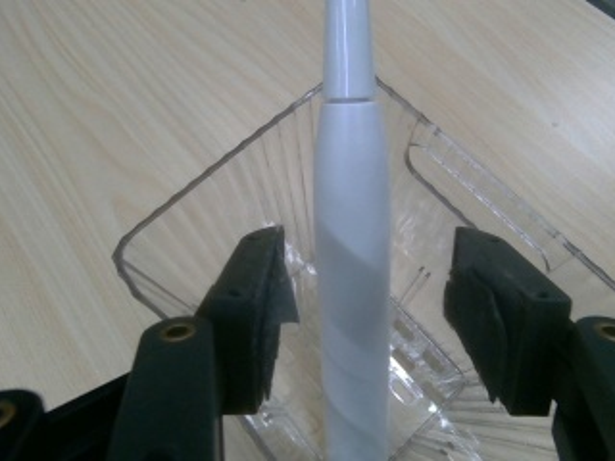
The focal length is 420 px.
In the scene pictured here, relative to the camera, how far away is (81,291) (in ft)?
0.721

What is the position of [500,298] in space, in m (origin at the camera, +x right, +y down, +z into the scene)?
(0.036, 0.013, 0.076)

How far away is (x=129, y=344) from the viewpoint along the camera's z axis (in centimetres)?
20.8

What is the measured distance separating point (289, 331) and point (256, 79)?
164mm

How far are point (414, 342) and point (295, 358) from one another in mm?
59

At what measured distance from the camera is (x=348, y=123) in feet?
0.352

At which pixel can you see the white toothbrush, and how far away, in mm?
[352, 279], 119 mm

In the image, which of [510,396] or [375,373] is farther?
[375,373]

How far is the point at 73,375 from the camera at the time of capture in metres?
0.203

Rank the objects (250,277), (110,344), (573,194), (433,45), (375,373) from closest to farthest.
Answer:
(250,277) < (375,373) < (110,344) < (573,194) < (433,45)

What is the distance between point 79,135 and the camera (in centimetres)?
25.9

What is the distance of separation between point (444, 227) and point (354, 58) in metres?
0.070

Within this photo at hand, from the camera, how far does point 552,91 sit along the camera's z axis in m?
0.267

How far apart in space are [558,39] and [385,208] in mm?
271

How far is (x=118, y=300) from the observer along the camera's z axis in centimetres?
21.7

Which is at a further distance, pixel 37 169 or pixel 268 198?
pixel 37 169

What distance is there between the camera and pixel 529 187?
0.783 ft

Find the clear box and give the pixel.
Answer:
(433, 239)

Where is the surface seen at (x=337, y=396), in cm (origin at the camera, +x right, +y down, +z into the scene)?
(0.9, 5.0, 12.5)
